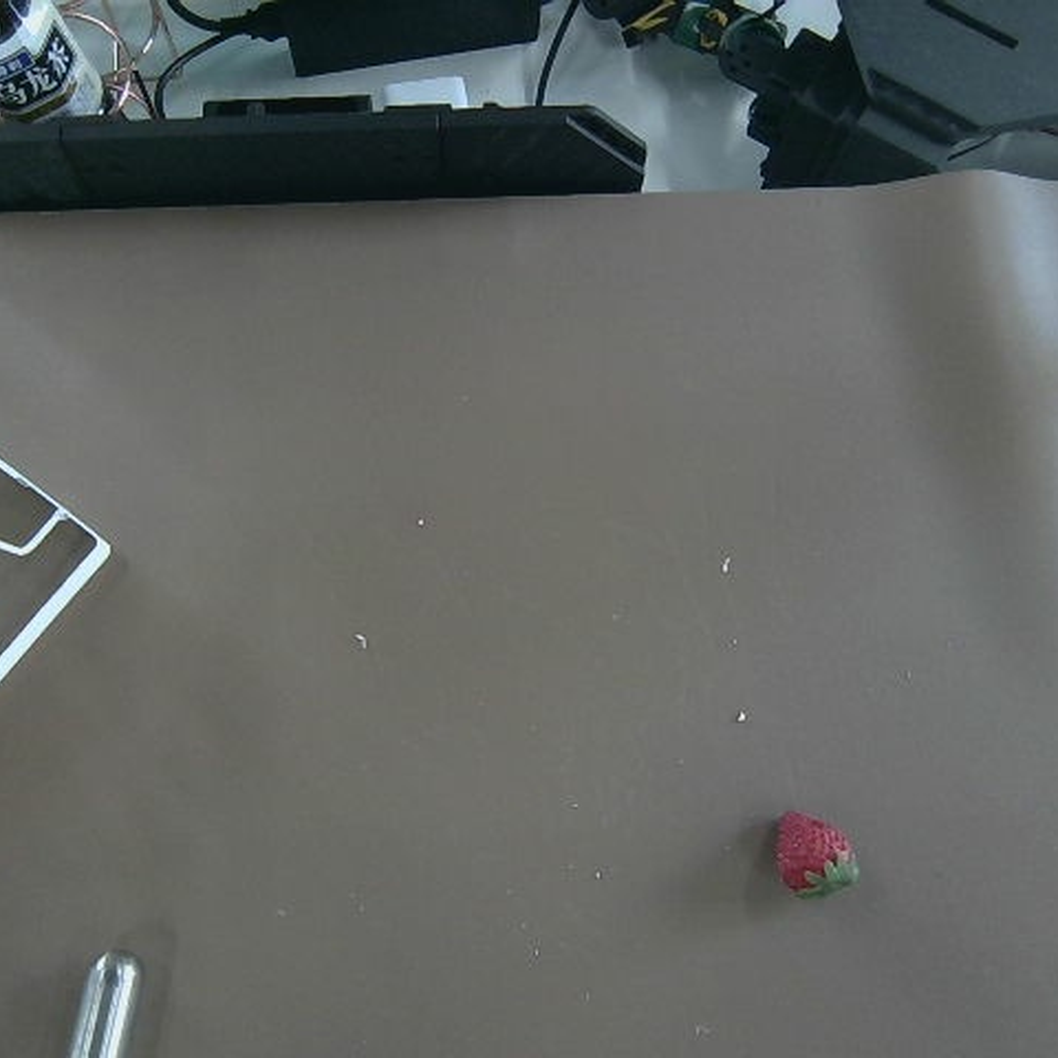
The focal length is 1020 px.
* **measured depth of the red strawberry (metres):** 0.42
* **width (the red strawberry) (metres):** 0.03
